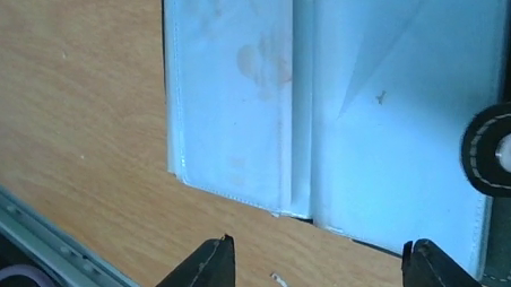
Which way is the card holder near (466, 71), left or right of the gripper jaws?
right
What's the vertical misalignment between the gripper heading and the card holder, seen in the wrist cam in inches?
up: 1.1 inches
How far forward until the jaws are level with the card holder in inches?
1.7 inches
